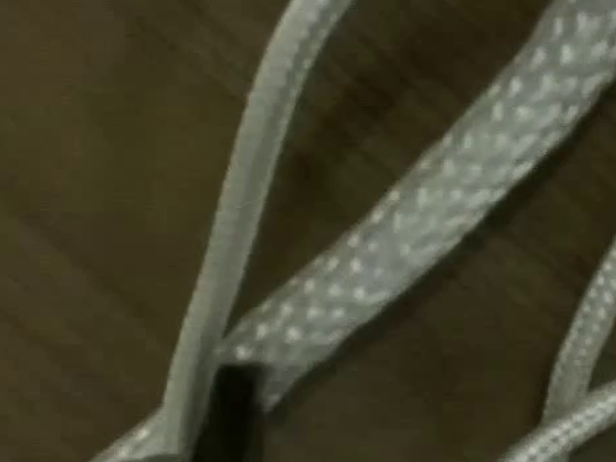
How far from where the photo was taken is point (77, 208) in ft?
0.524

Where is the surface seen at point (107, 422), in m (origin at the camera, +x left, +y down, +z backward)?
(0.036, 0.035, -0.174)

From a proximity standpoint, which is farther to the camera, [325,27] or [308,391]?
[308,391]

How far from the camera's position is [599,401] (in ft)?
0.539

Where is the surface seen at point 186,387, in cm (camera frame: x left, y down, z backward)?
(2.1, 2.7, -16.4)

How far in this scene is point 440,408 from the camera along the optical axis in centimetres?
16.9

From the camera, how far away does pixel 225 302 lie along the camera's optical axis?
160mm

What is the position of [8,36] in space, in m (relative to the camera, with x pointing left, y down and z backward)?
(0.046, -0.030, -0.151)

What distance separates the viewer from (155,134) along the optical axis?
0.155 metres

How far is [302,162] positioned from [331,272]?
0.018 metres

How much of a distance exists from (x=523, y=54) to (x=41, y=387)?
0.099 m

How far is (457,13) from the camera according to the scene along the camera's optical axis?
0.476 ft

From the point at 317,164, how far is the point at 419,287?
0.027 metres

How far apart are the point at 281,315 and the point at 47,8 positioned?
0.059 metres

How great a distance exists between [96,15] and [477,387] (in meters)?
0.088

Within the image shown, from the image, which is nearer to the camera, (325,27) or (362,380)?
(325,27)

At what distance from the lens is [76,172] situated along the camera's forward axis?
15.8 cm

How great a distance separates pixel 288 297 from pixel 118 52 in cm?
4.7

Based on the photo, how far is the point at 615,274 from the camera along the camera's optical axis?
15.7 centimetres

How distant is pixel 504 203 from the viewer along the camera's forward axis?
15.6 centimetres
